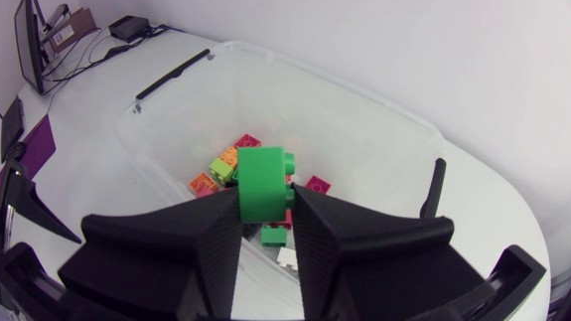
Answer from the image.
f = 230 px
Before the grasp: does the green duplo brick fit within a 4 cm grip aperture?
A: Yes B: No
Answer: A
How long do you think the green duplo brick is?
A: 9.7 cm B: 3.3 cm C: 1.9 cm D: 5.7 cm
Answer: B
